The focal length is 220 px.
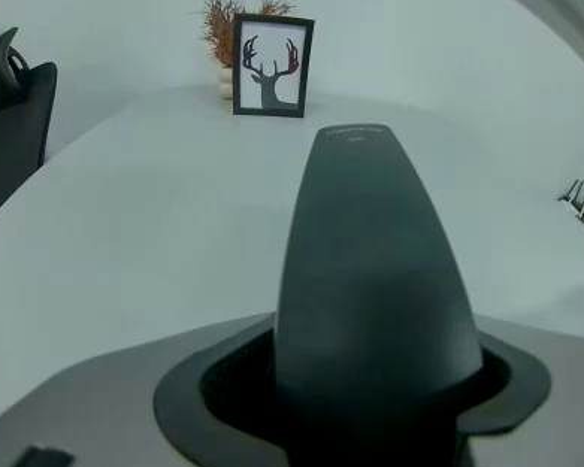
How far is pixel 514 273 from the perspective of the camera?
0.554ft

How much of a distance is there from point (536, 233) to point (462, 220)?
147 mm

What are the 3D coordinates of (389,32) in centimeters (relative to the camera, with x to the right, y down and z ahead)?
(25.0, -60.8, 47.6)

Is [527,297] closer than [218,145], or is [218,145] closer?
[527,297]

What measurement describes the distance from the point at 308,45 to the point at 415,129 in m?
0.323

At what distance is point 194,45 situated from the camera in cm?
52.8

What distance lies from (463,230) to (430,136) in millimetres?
344

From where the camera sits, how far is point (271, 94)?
417 millimetres

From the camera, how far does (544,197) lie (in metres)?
0.283

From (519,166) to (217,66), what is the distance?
1.451m

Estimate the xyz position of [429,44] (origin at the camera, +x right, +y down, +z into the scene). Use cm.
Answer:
(39.7, -61.3, 47.8)

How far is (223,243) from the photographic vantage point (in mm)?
200

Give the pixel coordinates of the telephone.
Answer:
(375,263)

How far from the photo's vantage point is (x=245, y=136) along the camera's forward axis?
0.367m

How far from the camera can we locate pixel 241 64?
377 mm

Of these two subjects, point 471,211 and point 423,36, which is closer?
point 471,211

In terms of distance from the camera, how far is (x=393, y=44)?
498mm

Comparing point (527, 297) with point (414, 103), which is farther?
point (414, 103)
